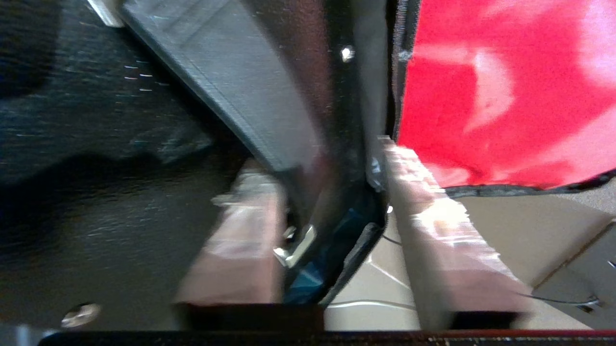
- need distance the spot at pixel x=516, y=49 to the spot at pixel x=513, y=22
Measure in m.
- Around 0.016 meters, point to point.
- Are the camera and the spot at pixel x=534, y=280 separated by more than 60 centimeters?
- nope
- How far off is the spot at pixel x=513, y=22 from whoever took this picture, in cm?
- I'd estimate 16.7 centimeters.
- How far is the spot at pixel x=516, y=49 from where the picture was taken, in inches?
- I'd say 6.9 inches.
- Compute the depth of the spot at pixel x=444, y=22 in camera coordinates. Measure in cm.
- Somewhere near 17.3 centimeters.
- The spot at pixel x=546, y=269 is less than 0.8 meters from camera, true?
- yep
